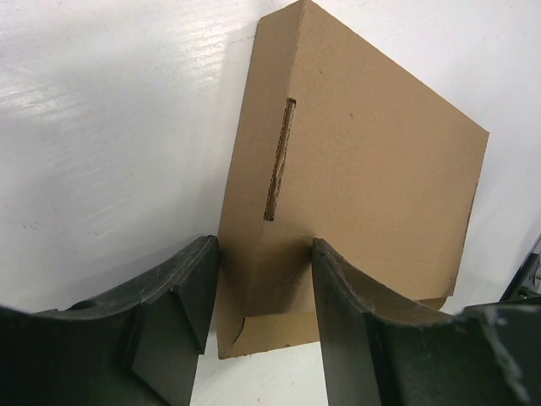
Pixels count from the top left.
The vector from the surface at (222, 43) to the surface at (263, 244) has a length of 8.8 cm.
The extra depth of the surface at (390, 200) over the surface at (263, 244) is 5.2 cm.
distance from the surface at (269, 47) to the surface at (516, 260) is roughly 47.6 cm
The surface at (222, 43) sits 14.2 cm from the camera.
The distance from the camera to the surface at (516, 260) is 44.8 cm.
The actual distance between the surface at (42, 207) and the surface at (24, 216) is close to 0.6 cm.
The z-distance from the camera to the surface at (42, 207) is 11.1 cm.
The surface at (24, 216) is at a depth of 10.8 cm.
